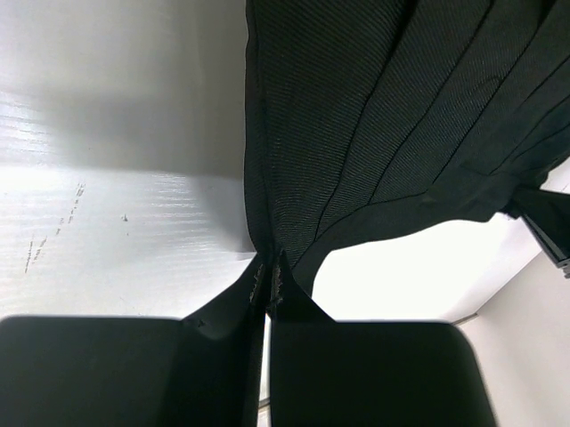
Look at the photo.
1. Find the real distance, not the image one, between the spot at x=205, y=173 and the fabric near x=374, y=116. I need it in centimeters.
Approx. 8.5cm.
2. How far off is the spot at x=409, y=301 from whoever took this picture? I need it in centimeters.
Approx. 43.9cm.
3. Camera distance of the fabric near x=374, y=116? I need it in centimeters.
Approx. 16.9cm.
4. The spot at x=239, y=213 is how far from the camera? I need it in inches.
Approx. 7.0in.
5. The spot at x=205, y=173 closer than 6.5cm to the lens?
No.
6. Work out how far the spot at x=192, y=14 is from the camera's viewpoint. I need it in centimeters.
Approx. 10.7cm.
